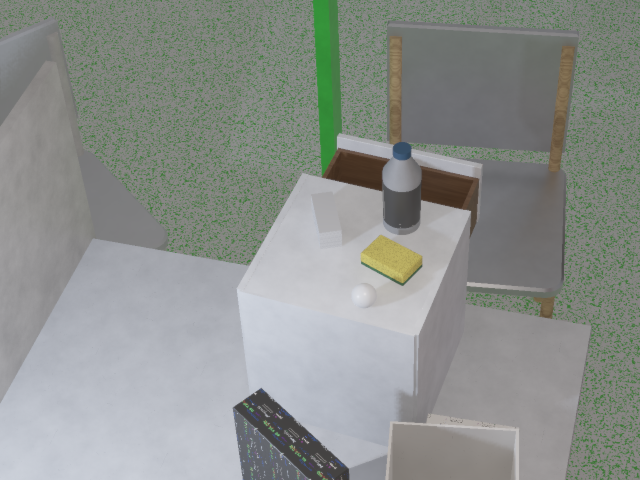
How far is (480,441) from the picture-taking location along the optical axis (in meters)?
2.046

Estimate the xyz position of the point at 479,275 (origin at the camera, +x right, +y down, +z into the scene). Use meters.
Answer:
(0.351, 0.078, 2.862)

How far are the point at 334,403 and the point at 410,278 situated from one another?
270 millimetres

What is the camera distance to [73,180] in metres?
2.462

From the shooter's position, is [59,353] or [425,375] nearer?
[425,375]

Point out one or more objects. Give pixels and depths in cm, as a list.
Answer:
- bottle [402,191]: 207.1 cm

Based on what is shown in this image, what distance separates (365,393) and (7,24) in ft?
8.920

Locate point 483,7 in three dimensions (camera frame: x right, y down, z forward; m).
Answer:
(0.549, -0.780, 4.361)

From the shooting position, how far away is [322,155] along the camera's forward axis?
122.60 inches

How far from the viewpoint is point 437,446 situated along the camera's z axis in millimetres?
2067

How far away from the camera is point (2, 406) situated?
90.85 inches

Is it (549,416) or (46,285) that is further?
(46,285)

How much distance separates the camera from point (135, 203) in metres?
3.070

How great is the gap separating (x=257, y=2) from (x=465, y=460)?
265.9 cm

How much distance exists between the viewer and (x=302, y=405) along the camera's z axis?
222.0cm

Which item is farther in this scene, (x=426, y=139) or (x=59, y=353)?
(x=426, y=139)

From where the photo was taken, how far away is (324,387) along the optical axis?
216.1 cm

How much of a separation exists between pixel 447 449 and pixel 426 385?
0.125m
